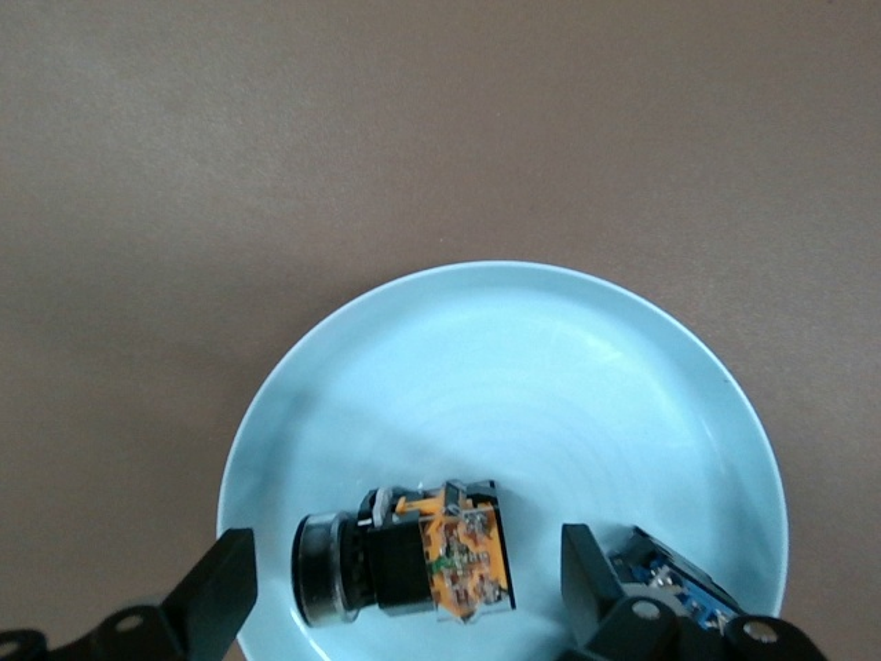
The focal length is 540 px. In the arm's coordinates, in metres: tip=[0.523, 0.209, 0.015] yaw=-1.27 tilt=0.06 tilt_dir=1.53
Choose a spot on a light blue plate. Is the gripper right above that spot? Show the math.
Light blue plate: at (533, 378)
Spot straight below the gripper: (411, 538)
Error right in the image ≈ 0.041 m
Error up in the image ≈ 0.046 m
Image right, in the arm's axes = (cos(yaw), sin(yaw)) = (cos(-1.27), sin(-1.27)) = (0.296, -0.955)
Image up, in the arm's axes = (-sin(yaw), cos(yaw)) = (0.955, 0.296)
Move = error right × image right + error up × image up = 0.041 × (0.296, -0.955) + 0.046 × (0.955, 0.296) = (0.056, -0.026) m
New position = tip + move = (0.523, 0.209) + (0.056, -0.026) = (0.579, 0.183) m
Distance to move = √(0.056² + (-0.026)²) = 0.062 m
Lined up (within 0.02 m)? 0.062 ≥ 0.02, so no
